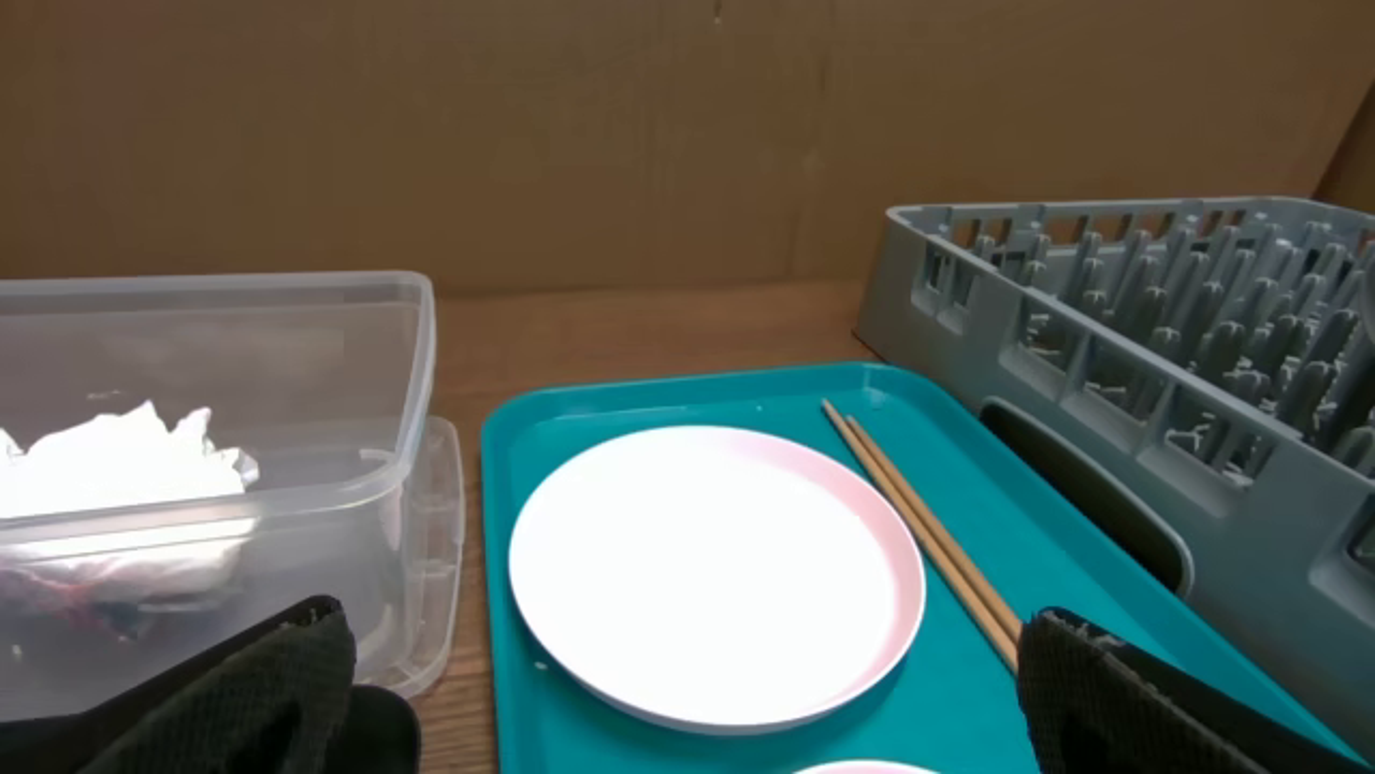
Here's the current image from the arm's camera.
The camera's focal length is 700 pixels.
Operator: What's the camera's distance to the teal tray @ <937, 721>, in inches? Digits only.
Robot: 10.7
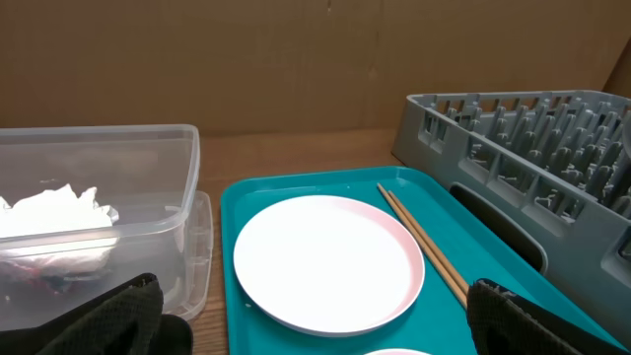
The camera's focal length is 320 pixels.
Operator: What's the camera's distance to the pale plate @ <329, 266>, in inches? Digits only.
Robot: 12.7
